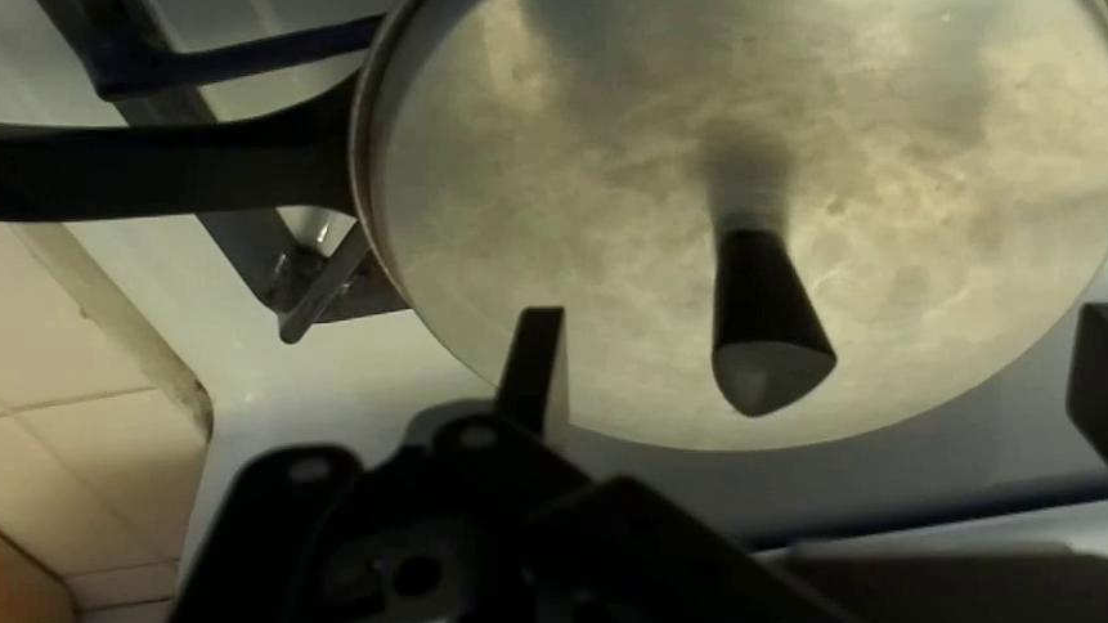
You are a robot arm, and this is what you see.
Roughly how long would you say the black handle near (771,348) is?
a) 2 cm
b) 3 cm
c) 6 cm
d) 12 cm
b
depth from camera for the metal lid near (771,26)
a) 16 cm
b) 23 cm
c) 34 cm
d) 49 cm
a
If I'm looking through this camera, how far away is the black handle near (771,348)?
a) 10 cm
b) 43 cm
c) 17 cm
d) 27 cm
c
